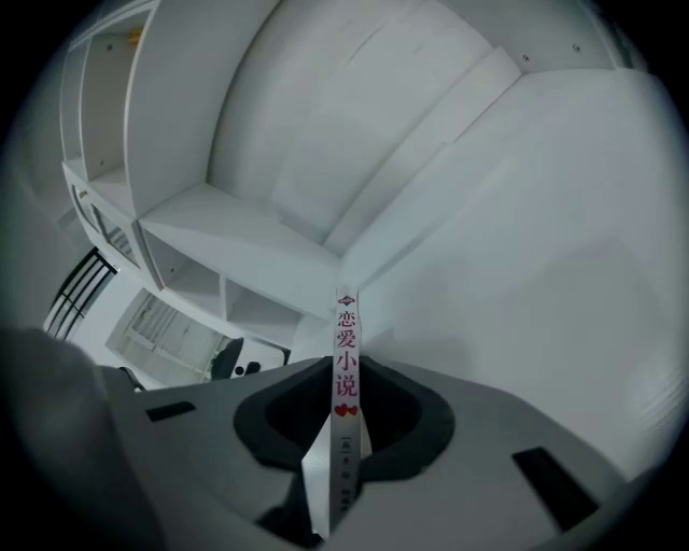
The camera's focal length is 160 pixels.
What distance separates the surface at <286, 219> from the camera, in centimetres? Tell me briefly.
Measured from the camera, the surface at <286, 219> is 45.3 centimetres away.

What's the 3D distance the surface at <322, 231> to the surface at <268, 244>, in centimetres? Tell me briefly.
The Euclidean distance from the surface at <322, 231> to the surface at <268, 244> measures 16.5 centimetres.

i need the depth for the surface at <309, 288>
Answer in centimetres. Tell me briefly.
The depth of the surface at <309, 288> is 37.4 centimetres.

From this vantage point, how far off is the surface at <218, 177>, in centimetres? Tell me briefly.
The distance between the lens and the surface at <218, 177> is 36.4 centimetres.

For this image, determine the depth of the surface at <322, 231>. Answer in centimetres. Tell me briefly.
The camera sees the surface at <322, 231> at a depth of 47.3 centimetres.

